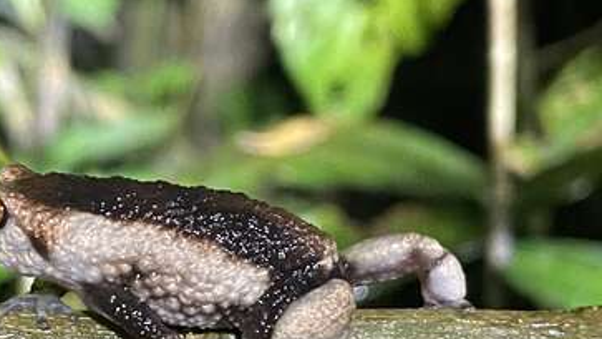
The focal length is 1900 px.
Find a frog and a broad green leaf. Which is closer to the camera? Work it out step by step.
Frog: at (193, 270), depth ≈ 18.1 cm
Broad green leaf: at (360, 165), depth ≈ 27.1 cm
Compare the depths: 18.1 < 27.1
Answer: frog
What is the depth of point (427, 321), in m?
0.163
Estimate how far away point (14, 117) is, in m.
0.373
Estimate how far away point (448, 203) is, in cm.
27.3
